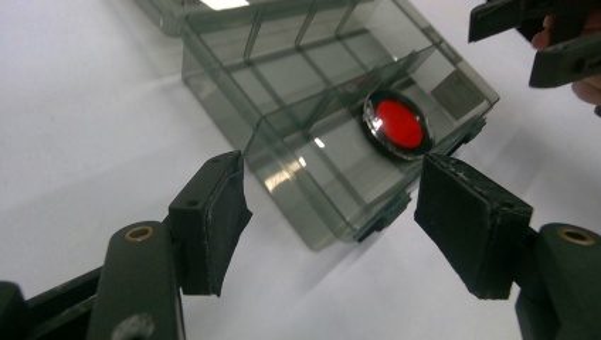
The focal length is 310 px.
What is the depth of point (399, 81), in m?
0.27
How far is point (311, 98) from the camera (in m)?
0.15
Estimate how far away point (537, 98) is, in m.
0.37
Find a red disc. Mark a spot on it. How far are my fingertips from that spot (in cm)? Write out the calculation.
Where the fingertips would meet: at (328, 187), depth ≈ 11.2 cm
Red disc: at (401, 126), depth ≈ 22.1 cm
Forward = object depth - fingertip depth = 22.1 - 11.2 = 10.9 cm
Right of the fingertips ≈ 6.3 cm
Down from the fingertips ≈ -3.7 cm
Total distance = sqrt(forward^2 + right^2 + down^2) = sqrt(10.9^2 + 6.3^2 + (-3.7)^2) = 13.1 cm
